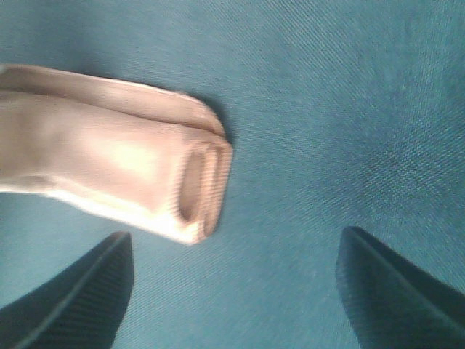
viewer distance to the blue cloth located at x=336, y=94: 23.3 centimetres.
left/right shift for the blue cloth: 6.9 centimetres to the right.
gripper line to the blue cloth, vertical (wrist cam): 2.9 centimetres up.
